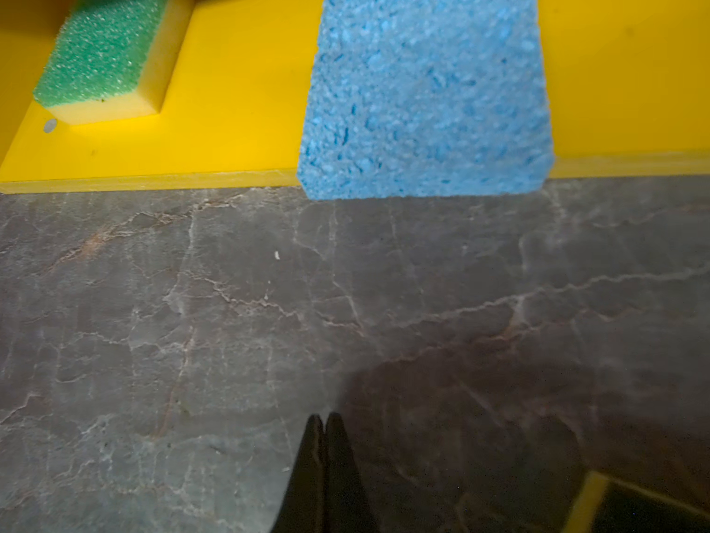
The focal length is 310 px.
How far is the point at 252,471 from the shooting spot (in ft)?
0.355

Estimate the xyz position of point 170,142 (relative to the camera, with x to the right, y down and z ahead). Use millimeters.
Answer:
(-91, -57, 143)

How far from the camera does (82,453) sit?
0.396ft

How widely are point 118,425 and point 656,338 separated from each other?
18.8 cm

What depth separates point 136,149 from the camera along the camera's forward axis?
0.147 metres

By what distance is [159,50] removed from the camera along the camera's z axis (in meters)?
0.147

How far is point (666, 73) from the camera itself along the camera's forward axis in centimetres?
10.9

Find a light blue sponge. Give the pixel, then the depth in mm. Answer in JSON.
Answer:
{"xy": [424, 89], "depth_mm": 105}

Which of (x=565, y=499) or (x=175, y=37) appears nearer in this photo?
(x=565, y=499)

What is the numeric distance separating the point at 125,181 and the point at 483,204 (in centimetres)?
16.8

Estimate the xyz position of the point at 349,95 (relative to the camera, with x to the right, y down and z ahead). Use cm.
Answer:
(-0.2, -5.7, 11.1)

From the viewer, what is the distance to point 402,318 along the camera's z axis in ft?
0.374

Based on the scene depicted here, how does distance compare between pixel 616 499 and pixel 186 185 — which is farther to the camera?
pixel 186 185

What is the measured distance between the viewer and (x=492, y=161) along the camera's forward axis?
3.71 inches

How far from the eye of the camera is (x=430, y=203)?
12.4 centimetres

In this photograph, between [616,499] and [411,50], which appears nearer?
[616,499]

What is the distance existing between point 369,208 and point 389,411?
0.070m

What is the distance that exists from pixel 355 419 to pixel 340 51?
0.407 feet
